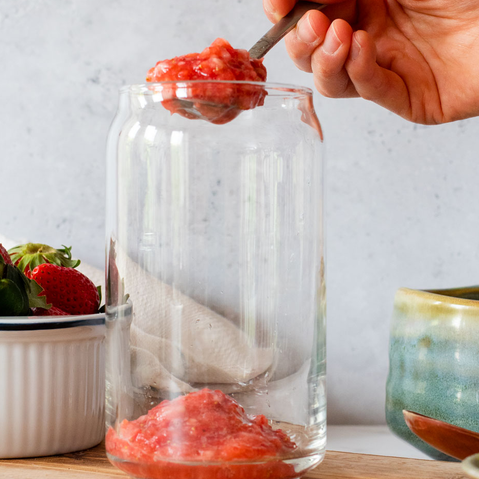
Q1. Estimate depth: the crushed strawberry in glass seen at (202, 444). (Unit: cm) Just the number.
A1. 40.2

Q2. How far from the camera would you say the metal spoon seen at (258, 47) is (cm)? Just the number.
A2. 44.4

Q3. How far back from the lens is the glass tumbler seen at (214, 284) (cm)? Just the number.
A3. 41.4

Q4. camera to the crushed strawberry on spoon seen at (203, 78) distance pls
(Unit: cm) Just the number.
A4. 41.0

